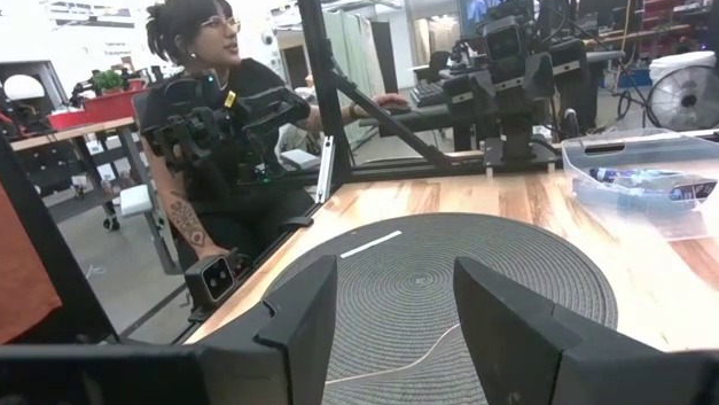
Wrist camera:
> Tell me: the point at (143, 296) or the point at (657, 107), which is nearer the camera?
That's the point at (143, 296).
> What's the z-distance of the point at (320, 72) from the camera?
Depth: 30.3 in.
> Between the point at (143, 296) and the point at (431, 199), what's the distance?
I'd say 77.2 in.
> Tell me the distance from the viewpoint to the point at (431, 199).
The point at (431, 199) sits about 25.7 in away.
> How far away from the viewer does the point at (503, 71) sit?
Roughly 21.1 in from the viewpoint.
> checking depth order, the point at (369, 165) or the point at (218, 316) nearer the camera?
The point at (218, 316) is closer to the camera.
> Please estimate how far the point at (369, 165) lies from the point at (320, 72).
8.8 in
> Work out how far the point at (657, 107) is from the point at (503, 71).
It's about 128.2 in.
